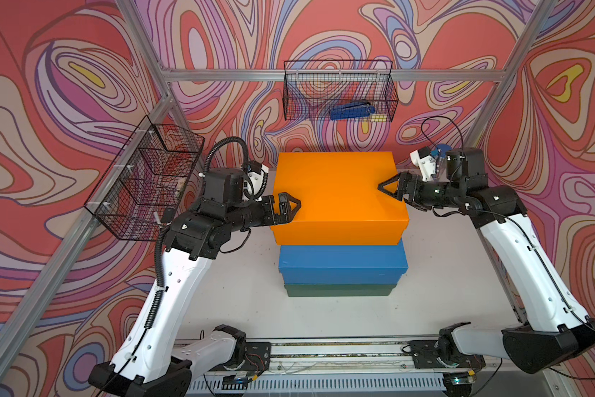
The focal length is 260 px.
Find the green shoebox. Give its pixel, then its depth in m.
(305, 290), 0.796 m
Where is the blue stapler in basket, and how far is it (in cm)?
(365, 109), 87.9 cm
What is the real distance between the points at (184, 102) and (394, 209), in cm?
87.3
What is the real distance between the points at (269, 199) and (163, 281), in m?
0.237
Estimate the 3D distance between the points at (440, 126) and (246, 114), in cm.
81.0
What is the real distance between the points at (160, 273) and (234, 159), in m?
0.890
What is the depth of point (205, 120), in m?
1.066
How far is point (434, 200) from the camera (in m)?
0.574
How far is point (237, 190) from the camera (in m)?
0.482
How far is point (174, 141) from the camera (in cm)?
99.1
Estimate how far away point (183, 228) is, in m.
0.424
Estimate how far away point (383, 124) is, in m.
1.100
